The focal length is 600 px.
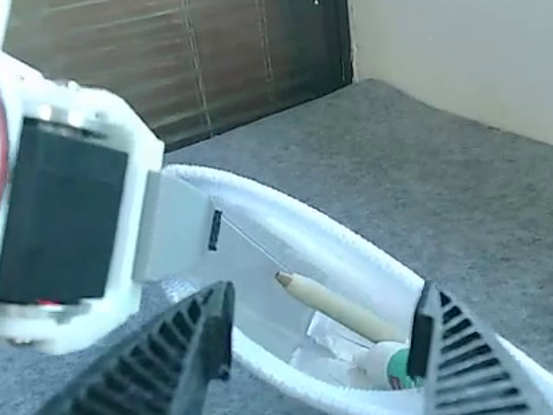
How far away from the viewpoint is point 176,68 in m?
0.666

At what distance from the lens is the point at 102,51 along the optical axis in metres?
0.624

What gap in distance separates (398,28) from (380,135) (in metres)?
0.132

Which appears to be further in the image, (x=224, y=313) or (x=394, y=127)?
(x=394, y=127)

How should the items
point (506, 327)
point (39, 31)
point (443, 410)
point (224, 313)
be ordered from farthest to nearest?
1. point (39, 31)
2. point (506, 327)
3. point (224, 313)
4. point (443, 410)

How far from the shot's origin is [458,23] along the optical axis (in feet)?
1.863

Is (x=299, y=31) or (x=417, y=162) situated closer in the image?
(x=417, y=162)

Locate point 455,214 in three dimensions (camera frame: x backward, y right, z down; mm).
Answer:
(-462, 137, 6)

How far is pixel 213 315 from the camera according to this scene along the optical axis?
118 mm

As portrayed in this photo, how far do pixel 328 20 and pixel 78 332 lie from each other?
0.638m

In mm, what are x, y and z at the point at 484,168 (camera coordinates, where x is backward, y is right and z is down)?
(-514, 177, -34)

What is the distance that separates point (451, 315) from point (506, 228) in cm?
35.1

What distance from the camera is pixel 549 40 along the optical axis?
0.493 m

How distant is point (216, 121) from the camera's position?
702 millimetres

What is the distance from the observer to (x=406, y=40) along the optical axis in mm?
638

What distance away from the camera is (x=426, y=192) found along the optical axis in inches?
19.47

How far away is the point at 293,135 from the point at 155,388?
0.541m
